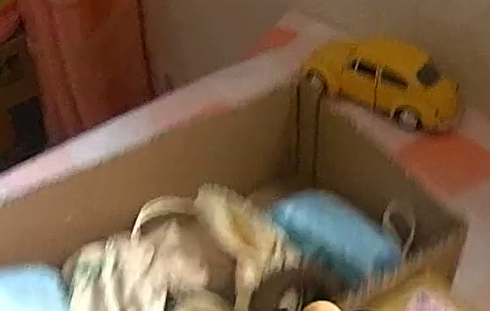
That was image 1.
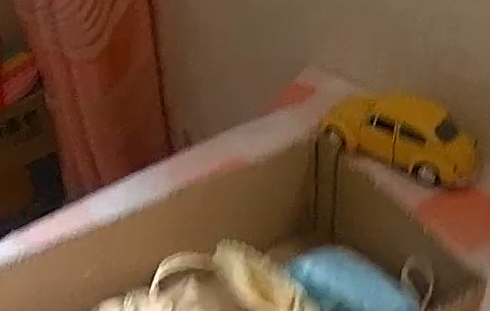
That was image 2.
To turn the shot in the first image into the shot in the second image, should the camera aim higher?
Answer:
yes
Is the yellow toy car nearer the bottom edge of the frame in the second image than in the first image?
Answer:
yes
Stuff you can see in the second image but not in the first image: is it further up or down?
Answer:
up
